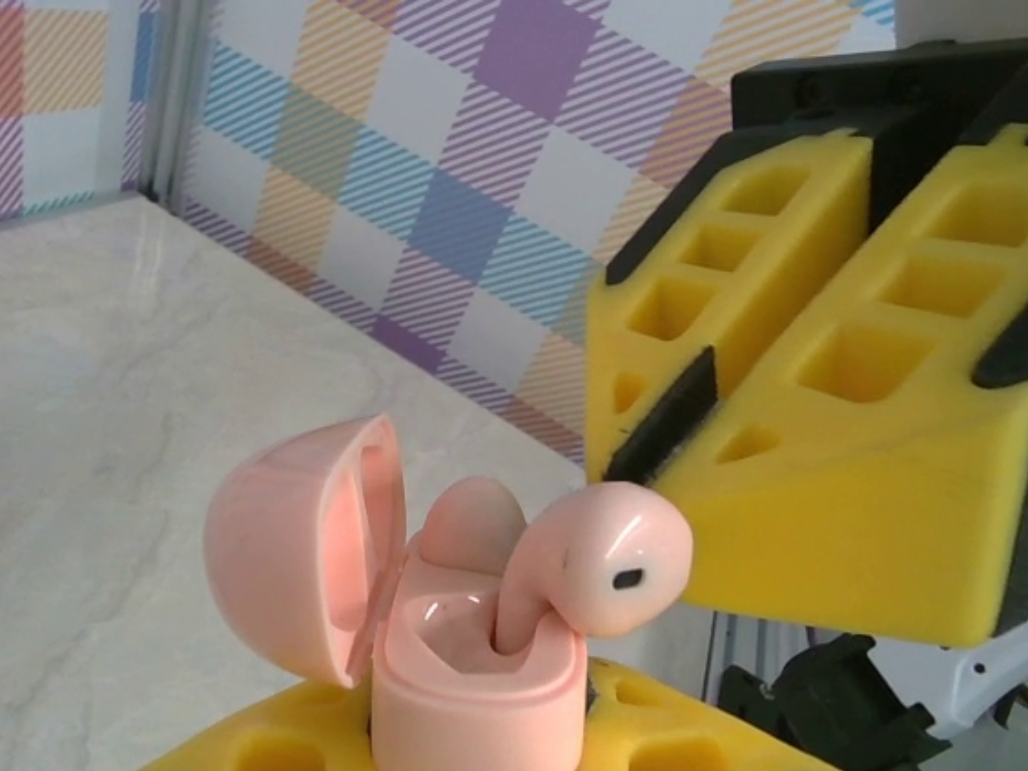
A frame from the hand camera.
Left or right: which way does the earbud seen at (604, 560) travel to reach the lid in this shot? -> left
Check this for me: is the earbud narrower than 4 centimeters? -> Yes.
